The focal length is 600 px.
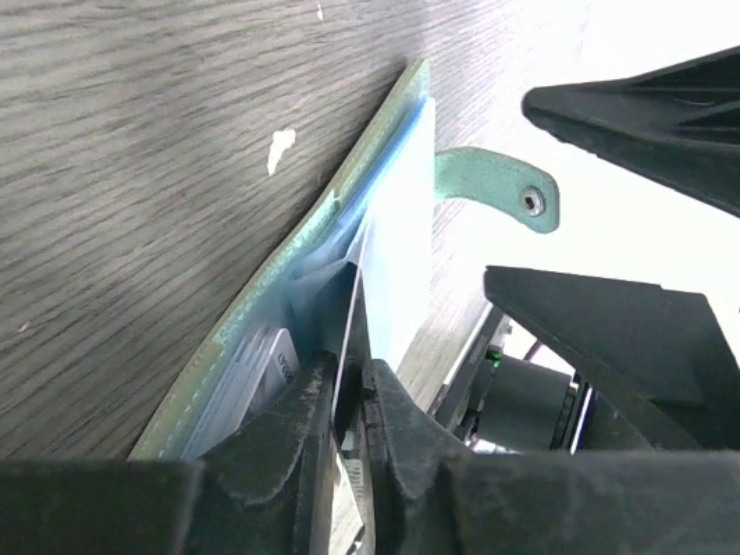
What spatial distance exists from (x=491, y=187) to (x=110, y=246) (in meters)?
0.144

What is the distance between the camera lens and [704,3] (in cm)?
51.7

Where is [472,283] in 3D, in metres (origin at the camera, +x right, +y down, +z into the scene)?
(0.060, 0.003, 0.355)

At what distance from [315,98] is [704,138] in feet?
0.304

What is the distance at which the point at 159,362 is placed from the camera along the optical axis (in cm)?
9.9

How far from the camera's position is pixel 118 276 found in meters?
0.085

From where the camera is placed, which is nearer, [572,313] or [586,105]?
[586,105]

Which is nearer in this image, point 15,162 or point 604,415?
point 15,162

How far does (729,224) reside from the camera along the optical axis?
60.0cm

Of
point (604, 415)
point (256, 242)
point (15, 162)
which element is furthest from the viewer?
point (604, 415)

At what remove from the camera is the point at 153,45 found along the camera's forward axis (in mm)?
80

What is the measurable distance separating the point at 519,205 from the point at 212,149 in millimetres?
124

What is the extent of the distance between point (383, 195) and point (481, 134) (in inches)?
5.22

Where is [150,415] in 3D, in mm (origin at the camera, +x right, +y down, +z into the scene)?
(-37, 23, 101)

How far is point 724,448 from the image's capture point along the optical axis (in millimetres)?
161

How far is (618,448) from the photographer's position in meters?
0.353

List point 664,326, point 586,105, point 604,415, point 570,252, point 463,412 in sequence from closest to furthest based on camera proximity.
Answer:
point 586,105 < point 664,326 < point 604,415 < point 463,412 < point 570,252

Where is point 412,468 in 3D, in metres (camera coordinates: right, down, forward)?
(0.005, 0.024, 0.076)

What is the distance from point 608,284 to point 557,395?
0.201 meters

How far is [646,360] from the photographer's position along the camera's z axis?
0.183 m

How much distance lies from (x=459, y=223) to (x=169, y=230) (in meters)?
0.201

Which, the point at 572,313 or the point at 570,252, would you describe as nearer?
the point at 572,313

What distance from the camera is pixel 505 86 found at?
0.293 meters
